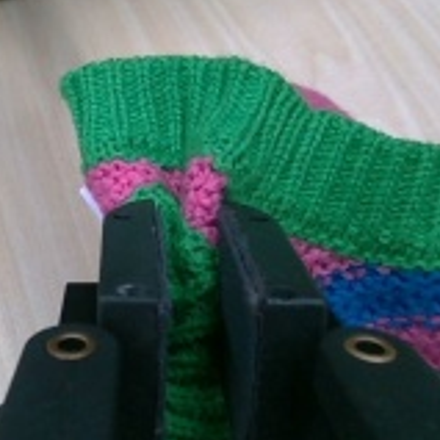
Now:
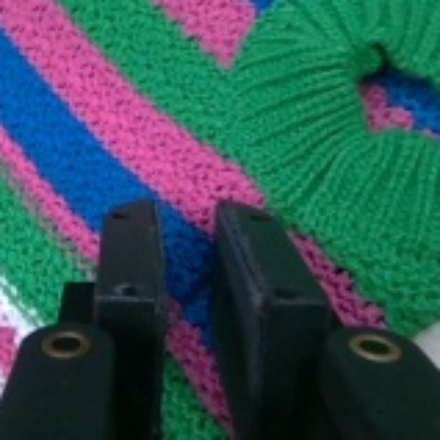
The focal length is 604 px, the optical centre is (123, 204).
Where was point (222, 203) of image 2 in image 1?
moved
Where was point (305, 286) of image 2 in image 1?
on the gripper
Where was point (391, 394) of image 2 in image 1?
on the gripper
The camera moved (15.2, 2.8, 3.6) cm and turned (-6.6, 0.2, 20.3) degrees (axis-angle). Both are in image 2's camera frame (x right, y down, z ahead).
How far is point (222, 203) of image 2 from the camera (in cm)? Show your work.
In image 1: it moved, so can't triangulate
Depth by eye ≈ 9.2 cm
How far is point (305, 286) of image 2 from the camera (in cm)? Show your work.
In image 1: it moves with the camera, so can't triangulate
Depth by eye ≈ 7.2 cm
